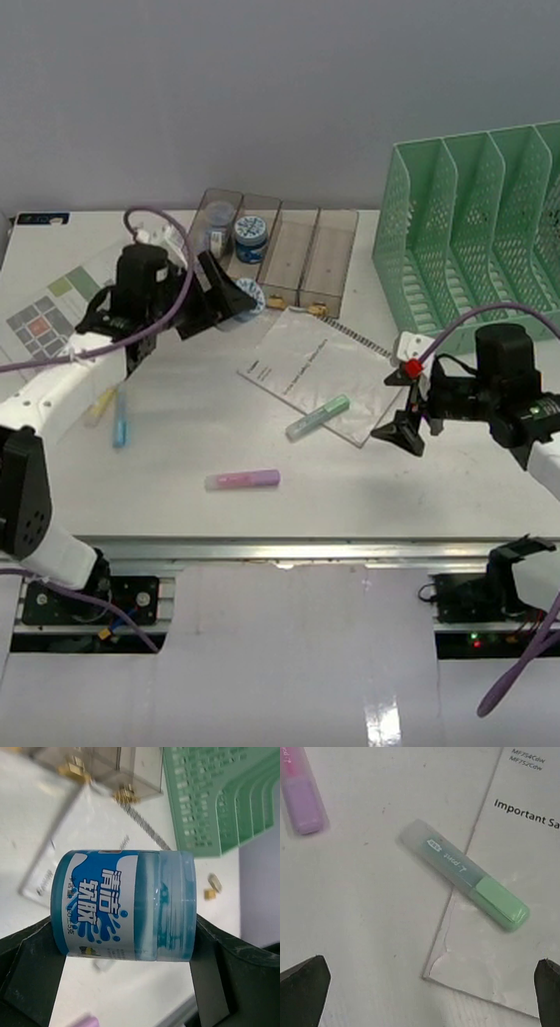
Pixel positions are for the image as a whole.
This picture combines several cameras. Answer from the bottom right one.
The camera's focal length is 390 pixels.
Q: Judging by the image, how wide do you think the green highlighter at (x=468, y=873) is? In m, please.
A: Somewhere near 0.023m.
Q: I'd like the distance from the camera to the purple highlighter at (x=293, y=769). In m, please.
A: Roughly 0.312m from the viewpoint.
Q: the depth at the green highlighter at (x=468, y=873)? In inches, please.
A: I'd estimate 11.8in.
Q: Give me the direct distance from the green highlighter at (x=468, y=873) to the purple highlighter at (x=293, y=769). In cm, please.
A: About 16.5cm.
